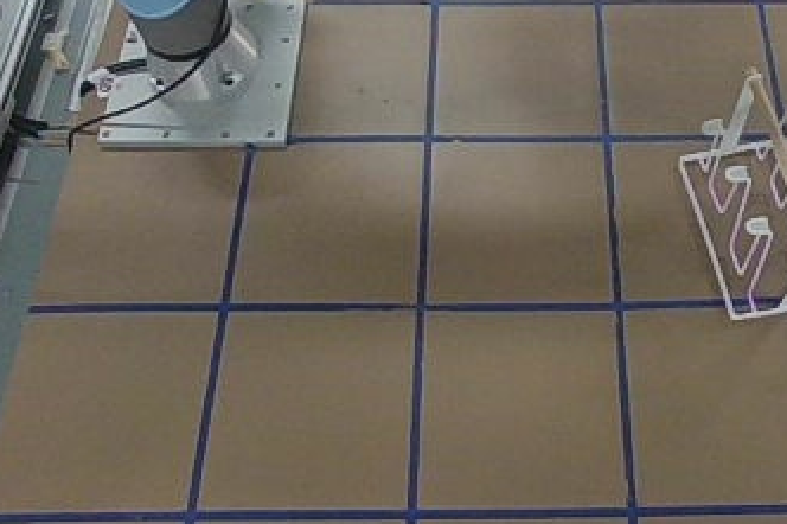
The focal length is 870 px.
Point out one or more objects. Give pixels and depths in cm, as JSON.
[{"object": "white wire cup rack", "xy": [754, 195], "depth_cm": 113.6}]
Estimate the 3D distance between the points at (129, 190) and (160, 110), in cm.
11.9
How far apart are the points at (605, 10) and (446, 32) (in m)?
0.237
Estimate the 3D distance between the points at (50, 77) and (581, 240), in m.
1.735
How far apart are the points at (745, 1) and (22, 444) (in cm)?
110.5
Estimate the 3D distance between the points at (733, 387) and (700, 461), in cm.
9.5
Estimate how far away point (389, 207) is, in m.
1.132
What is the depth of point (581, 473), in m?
0.964
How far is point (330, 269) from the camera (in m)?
1.089
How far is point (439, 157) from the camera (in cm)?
116.9
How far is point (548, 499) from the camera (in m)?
0.952
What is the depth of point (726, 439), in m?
0.980
